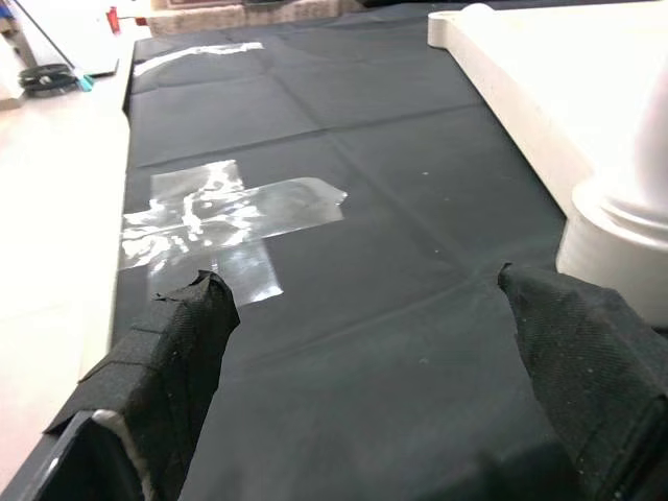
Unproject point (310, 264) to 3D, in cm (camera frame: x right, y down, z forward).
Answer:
(-1.5, 0.6, 21.6)

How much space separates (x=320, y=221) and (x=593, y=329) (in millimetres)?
183

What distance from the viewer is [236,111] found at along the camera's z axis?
398 millimetres

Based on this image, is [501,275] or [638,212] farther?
[638,212]

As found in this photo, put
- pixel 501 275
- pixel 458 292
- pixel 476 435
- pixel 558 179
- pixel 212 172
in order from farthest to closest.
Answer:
pixel 212 172
pixel 558 179
pixel 458 292
pixel 476 435
pixel 501 275

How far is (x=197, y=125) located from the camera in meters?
0.375

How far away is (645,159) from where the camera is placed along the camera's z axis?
0.478 feet

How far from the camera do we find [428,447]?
0.142m

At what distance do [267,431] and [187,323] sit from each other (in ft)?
0.281

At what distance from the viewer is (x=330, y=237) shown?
0.764 ft

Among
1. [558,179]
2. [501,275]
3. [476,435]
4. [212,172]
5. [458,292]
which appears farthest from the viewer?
[212,172]

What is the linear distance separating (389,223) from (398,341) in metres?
0.083

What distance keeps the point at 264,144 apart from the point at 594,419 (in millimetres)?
303

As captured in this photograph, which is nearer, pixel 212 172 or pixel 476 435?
pixel 476 435

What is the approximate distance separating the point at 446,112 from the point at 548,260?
0.659 ft

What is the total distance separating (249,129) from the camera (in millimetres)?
360

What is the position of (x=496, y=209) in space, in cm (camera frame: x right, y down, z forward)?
(8.9, -2.4, 24.5)

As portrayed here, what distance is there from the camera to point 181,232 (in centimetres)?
24.3

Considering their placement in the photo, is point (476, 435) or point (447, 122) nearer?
point (476, 435)

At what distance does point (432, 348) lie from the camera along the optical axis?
0.566 ft

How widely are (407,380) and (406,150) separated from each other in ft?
0.639

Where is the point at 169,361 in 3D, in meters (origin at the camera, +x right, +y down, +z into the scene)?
(-0.027, 0.018, 0.069)

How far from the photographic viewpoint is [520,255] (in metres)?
0.213
